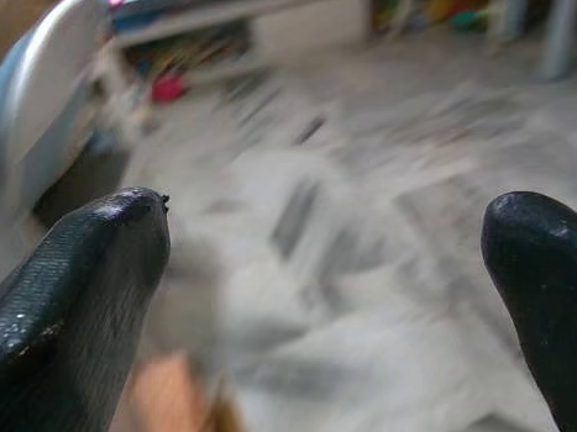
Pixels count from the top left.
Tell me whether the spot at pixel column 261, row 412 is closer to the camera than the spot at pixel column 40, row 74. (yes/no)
No.

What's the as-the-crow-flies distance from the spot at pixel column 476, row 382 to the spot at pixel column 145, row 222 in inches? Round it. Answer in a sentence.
The straight-line distance between the spot at pixel column 476, row 382 and the spot at pixel column 145, row 222 is 39 in.

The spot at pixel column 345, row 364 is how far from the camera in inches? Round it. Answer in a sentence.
Relative to the camera, the spot at pixel column 345, row 364 sits at a depth of 40 in.

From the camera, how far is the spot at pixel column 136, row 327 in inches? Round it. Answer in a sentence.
The distance between the lens and the spot at pixel column 136, row 327 is 4 in.

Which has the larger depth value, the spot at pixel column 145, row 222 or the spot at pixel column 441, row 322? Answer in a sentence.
Of the spot at pixel column 145, row 222 and the spot at pixel column 441, row 322, the one farther from the camera is the spot at pixel column 441, row 322.

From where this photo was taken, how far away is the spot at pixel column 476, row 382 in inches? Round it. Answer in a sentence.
The distance between the camera and the spot at pixel column 476, row 382 comes out to 38 in.

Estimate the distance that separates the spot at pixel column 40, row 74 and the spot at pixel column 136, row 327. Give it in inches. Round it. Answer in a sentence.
The segment joining the spot at pixel column 40, row 74 and the spot at pixel column 136, row 327 has a length of 27 in.

